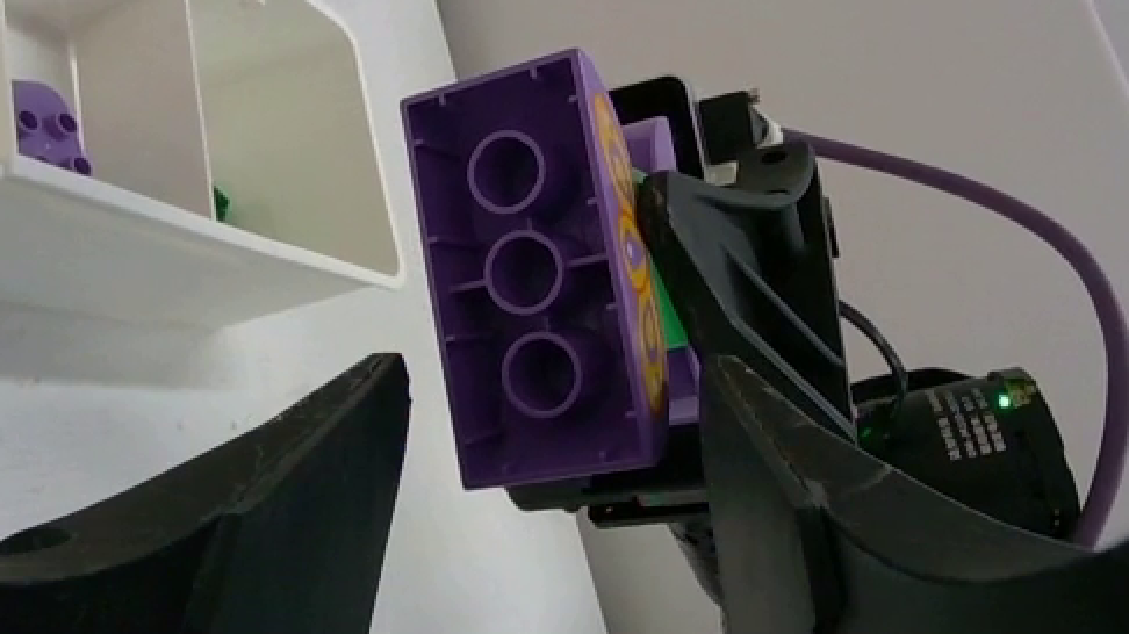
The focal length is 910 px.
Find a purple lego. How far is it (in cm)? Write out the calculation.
Pixel: (535, 254)
Opposite edges: (507, 71), (574, 476)
Apparent size = √((574 − 507)² + (476 − 71)²) = 411 px
Actual size ≈ 6.5 cm
Distance = focal length × actual size / apparent size = 910 × 6.5 / 411 = 14.4 cm
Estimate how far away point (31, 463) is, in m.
0.313
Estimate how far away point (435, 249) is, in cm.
14.7
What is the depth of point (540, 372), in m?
0.146
